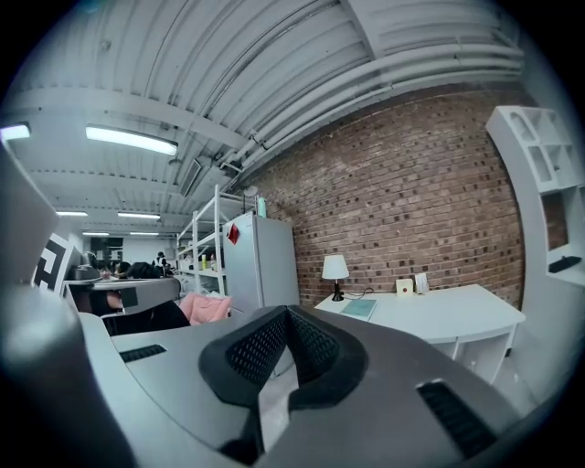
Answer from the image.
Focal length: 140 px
1. Of the two, the surface at [409, 255] and the surface at [356, 146], which one is farther back?
1. the surface at [409, 255] 2. the surface at [356, 146]
2. the surface at [356, 146]
2. the camera and the surface at [301, 217] less than 80 cm apart?
1. No 2. Yes
1. No
3. Which sits closer to the camera, the surface at [324, 210] or the surface at [282, 216], in this frame?
1. the surface at [324, 210] 2. the surface at [282, 216]
1. the surface at [324, 210]
4. What's the camera's distance to the surface at [290, 208]?
1. 94 cm 2. 246 cm 3. 152 cm
3. 152 cm
5. camera to the surface at [296, 221] distance pls
1. 245 cm 2. 146 cm
2. 146 cm
6. Report the point-to-point distance between the surface at [356, 146] and the surface at [301, 217].
1. 88 cm 2. 55 cm
1. 88 cm
7. In three-dimensional space, how far apart are the surface at [290, 208] and the surface at [324, 210]?
1. 42 cm 2. 29 cm 3. 61 cm
1. 42 cm
